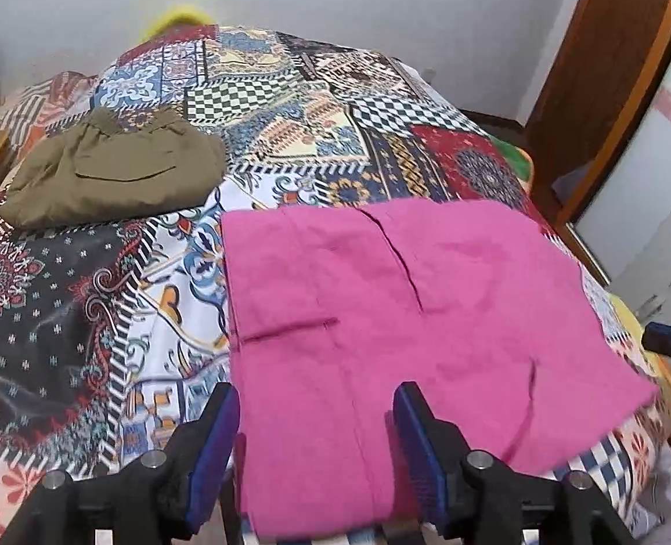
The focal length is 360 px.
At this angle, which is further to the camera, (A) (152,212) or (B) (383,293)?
(A) (152,212)

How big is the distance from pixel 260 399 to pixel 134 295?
6.82 inches

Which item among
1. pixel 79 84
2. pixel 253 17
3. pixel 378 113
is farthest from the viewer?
pixel 253 17

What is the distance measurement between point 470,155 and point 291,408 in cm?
44.2

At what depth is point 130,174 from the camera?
0.327 metres

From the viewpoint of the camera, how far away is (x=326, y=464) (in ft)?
0.381

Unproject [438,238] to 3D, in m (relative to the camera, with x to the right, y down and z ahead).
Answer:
(0.071, -0.024, 0.239)

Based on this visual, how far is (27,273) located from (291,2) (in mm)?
1558

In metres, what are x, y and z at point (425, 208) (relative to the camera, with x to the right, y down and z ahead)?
(0.070, -0.051, 0.270)

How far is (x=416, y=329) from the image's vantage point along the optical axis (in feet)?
0.573

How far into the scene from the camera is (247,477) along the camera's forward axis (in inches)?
4.31

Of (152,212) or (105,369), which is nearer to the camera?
(105,369)

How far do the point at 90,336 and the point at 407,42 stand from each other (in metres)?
1.888

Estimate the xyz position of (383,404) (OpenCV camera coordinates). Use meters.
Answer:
(0.020, 0.054, 0.138)

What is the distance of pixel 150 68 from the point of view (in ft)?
1.735

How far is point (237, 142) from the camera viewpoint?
40.8 centimetres

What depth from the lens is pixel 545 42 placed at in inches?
63.93

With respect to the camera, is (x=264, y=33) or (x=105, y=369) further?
(x=264, y=33)

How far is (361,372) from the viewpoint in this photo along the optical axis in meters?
0.152

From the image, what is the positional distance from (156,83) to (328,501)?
0.664 meters

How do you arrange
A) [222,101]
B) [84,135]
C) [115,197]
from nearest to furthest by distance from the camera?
[115,197] < [84,135] < [222,101]

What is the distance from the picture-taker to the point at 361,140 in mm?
388

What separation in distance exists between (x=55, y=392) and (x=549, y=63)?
8.549 feet
